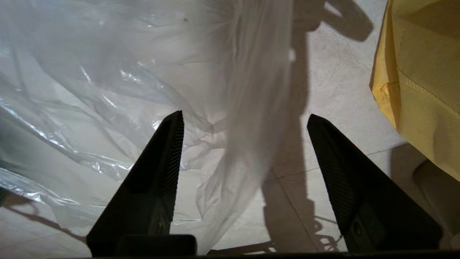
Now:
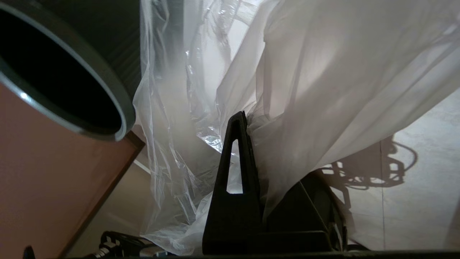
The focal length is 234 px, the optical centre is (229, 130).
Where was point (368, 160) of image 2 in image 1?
[298, 240]
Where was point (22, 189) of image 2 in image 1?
out of view
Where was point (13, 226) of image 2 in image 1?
out of view
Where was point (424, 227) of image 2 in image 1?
out of view
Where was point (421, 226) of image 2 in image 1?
out of view
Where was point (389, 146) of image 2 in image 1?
[313, 225]
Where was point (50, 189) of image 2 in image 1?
out of view
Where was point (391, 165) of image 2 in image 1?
[322, 239]
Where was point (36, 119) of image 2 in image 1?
out of view
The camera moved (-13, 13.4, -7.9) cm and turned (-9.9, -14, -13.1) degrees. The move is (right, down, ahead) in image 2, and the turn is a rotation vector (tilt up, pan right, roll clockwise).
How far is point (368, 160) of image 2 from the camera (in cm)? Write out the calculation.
In image 1: (298, 240)
Lens distortion: small
With the camera's turn undone = (298, 240) rotated by (9.9, 14, 13.1) degrees = (334, 221)
Shift in y = 221 - 160 = 61 px
Pixels from centre = 221 - 130 = 91 px
Depth = (focal length · move down - pixels from centre · move ahead) / shift = (234 · 13.4 - 91 · (-7.9)) / 61 = (3135.6 - (-718.9)) / 61 = 3854.5 / 61 = 63.2 cm
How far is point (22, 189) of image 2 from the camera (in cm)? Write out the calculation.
In image 1: out of view, so can't triangulate
Depth ≈ 71.9 cm
